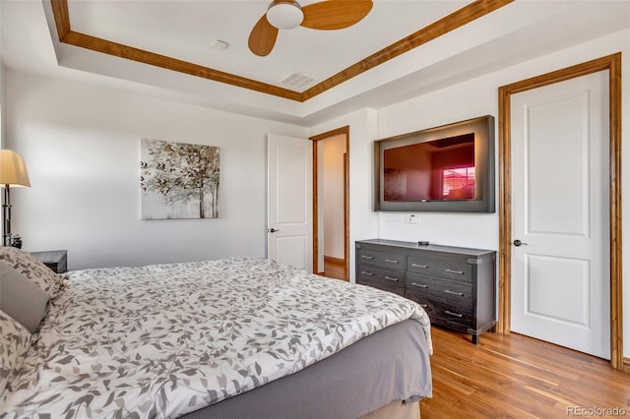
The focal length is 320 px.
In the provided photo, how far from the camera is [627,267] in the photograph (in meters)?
2.19

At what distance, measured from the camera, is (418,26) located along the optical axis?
2686mm

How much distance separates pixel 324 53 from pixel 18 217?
3248 millimetres

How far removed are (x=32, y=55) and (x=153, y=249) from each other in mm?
2021

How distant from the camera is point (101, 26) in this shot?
2.63 m

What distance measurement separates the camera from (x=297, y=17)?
1941 millimetres

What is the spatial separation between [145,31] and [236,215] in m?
2.21

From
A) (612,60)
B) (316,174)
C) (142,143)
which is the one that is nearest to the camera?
(612,60)

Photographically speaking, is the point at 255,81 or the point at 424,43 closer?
the point at 424,43

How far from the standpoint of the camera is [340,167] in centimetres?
654

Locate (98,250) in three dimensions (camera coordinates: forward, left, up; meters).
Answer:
(3.24, 2.21, -0.42)

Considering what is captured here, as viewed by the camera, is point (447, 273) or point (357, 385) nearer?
point (357, 385)

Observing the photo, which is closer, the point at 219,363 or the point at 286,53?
the point at 219,363

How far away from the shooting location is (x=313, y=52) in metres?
3.11

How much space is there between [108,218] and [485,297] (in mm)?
3757

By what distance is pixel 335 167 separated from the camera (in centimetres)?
663

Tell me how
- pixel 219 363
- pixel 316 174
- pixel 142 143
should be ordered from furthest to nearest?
1. pixel 316 174
2. pixel 142 143
3. pixel 219 363

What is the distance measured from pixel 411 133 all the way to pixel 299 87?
60.0 inches

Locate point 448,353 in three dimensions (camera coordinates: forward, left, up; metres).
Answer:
(2.52, -1.06, -1.15)

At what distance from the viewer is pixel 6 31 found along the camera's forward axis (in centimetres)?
224

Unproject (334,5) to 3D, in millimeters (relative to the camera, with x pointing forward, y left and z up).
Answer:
(1972, -120, 1274)

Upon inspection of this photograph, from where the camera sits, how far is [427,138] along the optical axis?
3389 mm

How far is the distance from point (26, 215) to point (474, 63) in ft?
14.0
